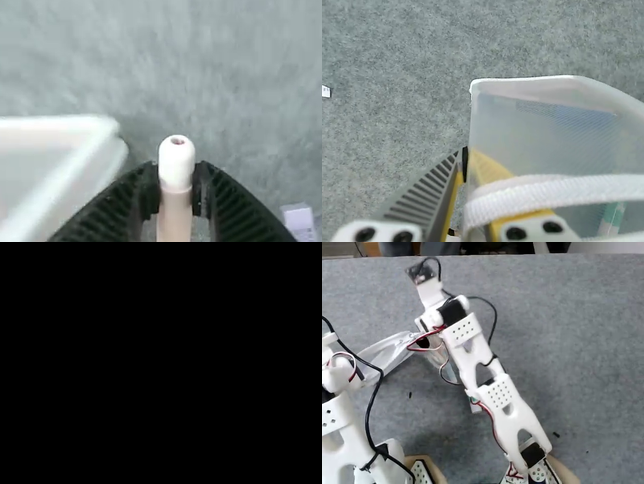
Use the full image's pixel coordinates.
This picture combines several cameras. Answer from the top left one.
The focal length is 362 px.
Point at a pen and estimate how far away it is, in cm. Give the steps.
Position in the image: (171, 241)
Edge pixels: (156, 226), (191, 227)
Size in pixels = sqrt((191 - 156)^2 + (227 - 226)^2) = 35 px
Physical size: about 1.4 cm
Depth = focal length * physical size / size in pixels = 362 * 1.4 / 35 = 14.5 cm
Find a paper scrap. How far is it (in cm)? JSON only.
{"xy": [300, 227], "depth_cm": 19.9}
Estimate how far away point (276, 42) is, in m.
0.203
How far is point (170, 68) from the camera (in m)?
0.207
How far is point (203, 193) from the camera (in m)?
0.128
